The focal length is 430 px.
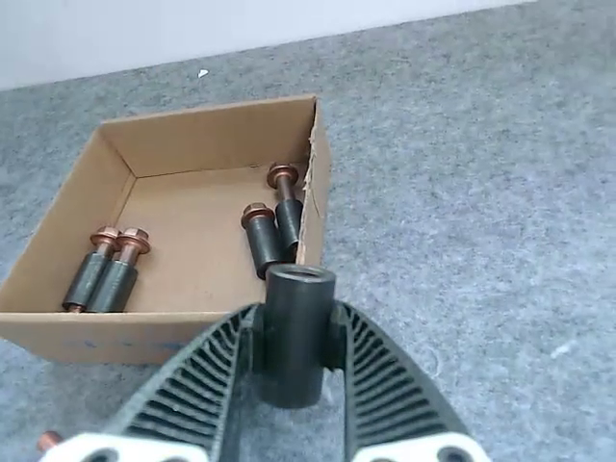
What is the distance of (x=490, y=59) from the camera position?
13.49 inches

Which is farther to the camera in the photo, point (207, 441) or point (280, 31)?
point (280, 31)

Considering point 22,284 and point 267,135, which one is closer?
point 22,284

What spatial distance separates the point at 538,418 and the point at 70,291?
25.2 cm

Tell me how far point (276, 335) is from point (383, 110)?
251 millimetres

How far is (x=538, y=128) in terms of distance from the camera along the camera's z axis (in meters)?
0.28

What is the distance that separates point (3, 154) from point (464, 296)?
16.79 inches

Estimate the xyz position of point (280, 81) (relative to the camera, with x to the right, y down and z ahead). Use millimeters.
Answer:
(-34, -133, 384)

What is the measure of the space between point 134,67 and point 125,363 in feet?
1.11

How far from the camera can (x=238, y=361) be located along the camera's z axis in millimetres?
101

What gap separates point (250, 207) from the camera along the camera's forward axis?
26.5cm

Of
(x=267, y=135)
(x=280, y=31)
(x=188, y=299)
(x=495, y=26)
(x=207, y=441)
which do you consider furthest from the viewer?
(x=280, y=31)

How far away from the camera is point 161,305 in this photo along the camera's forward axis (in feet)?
0.84

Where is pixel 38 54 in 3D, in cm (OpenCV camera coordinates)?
(-29.1, -18.4, 45.0)

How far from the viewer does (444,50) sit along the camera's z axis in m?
0.36

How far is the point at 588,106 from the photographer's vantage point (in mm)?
288

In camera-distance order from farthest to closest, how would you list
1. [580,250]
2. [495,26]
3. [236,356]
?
[495,26]
[580,250]
[236,356]

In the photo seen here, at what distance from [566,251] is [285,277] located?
17.7 cm

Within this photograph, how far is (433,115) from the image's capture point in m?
0.32

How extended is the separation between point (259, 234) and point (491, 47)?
250 millimetres

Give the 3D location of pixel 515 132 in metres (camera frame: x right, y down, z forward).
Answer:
(0.129, -0.065, 0.287)

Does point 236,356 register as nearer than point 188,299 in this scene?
Yes

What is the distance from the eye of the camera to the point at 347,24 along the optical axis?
40.7 cm
